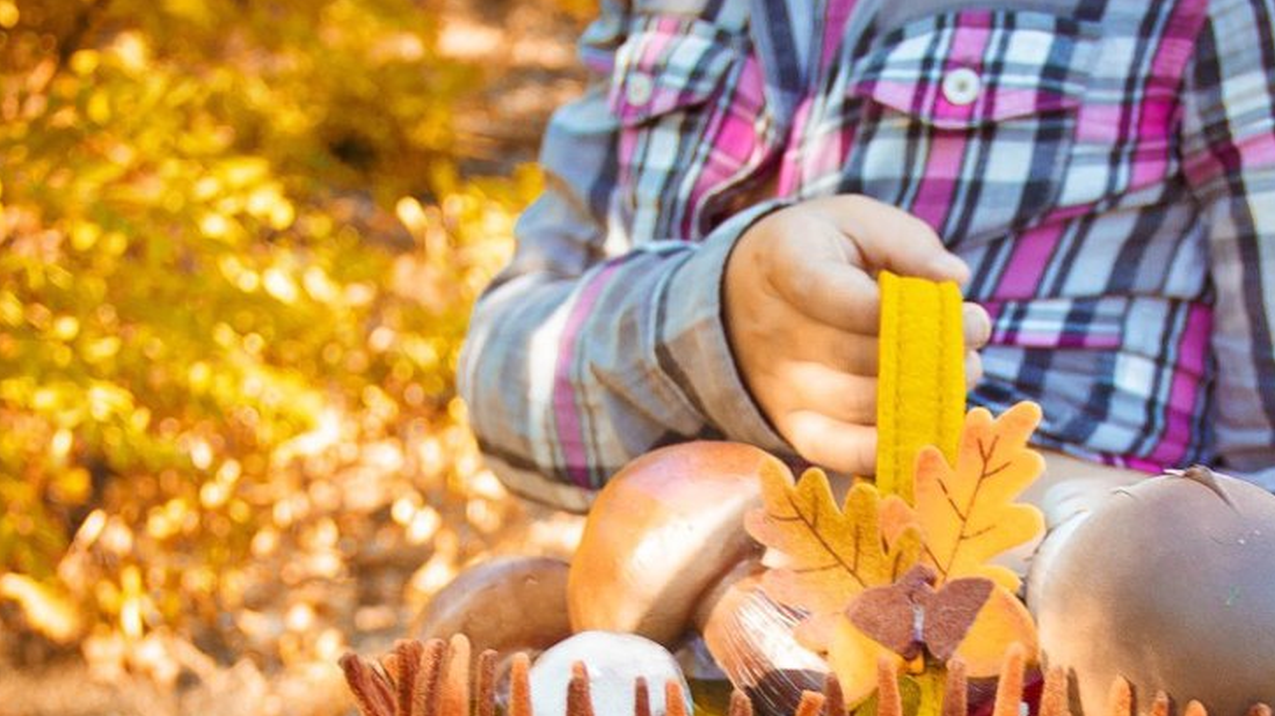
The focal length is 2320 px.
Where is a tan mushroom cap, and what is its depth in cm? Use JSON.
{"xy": [665, 539], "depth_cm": 71.8}
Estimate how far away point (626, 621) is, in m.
0.727
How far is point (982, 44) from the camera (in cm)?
88.1
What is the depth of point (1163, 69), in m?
0.868
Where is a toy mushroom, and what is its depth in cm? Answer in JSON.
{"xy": [1193, 604], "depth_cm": 64.7}
